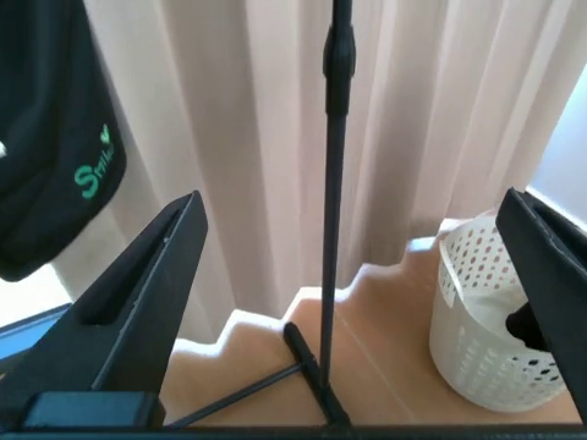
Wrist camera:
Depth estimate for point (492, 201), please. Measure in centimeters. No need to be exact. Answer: 134 cm.
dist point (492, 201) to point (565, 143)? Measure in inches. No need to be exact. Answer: 11 in.
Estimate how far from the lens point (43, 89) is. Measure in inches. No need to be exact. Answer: 16 in.
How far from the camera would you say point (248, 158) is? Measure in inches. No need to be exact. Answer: 29 in.
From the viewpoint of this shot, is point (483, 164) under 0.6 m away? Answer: No.
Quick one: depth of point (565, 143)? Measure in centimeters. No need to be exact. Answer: 118 cm.
